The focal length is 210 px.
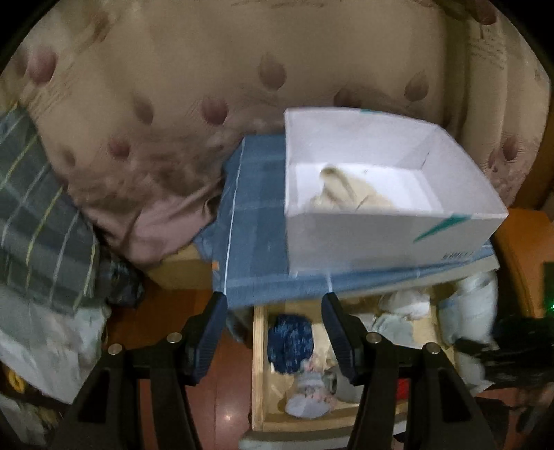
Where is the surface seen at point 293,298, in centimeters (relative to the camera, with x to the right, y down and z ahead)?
(2.2, 6.9, 23.6)

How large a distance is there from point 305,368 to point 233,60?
21.30 inches

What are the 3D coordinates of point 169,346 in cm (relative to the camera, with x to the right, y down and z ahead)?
(-4.0, 4.2, 6.7)

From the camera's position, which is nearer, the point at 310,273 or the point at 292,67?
the point at 310,273

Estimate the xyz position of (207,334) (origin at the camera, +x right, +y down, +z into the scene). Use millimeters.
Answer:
(-27, 40, 79)

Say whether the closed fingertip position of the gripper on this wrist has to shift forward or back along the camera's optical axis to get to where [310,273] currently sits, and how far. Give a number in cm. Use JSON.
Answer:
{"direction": "forward", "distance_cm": 11.8}

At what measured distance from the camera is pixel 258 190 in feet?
1.120

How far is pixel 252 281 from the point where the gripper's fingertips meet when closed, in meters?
0.125

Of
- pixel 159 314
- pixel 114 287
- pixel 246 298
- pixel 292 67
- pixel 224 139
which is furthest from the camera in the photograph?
pixel 159 314

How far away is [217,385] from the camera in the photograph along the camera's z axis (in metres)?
0.529

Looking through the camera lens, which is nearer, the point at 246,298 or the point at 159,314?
the point at 246,298

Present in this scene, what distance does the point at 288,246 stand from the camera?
20.9 cm

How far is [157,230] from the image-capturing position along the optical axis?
22.22 inches

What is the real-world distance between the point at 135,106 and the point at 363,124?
43.9cm

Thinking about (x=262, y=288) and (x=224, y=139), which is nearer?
(x=262, y=288)

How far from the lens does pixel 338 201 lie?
10.39 inches

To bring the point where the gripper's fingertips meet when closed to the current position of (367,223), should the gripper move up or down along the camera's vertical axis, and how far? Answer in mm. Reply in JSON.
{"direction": "up", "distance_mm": 47}

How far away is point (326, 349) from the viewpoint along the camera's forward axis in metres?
0.317

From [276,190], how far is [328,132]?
5.34 inches

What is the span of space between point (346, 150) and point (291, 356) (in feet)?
1.175

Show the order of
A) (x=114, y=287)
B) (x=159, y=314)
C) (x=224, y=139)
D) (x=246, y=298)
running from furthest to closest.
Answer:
(x=159, y=314)
(x=114, y=287)
(x=224, y=139)
(x=246, y=298)

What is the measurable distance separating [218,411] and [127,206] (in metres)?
0.705

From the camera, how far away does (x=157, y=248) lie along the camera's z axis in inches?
21.58

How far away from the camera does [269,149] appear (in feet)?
1.362

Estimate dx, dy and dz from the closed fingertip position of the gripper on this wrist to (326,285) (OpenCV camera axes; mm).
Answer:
(62, 21, 107)

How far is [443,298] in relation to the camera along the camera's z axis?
325 mm

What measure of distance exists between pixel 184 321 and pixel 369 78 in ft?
2.831
